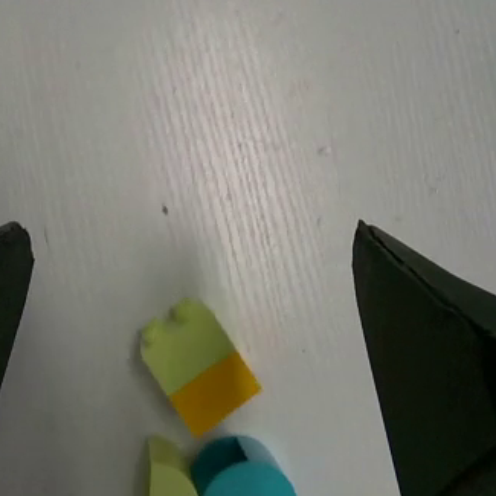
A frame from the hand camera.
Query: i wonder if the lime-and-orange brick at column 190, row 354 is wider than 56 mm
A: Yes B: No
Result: B: No
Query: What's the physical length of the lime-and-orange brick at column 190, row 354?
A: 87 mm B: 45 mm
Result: B: 45 mm
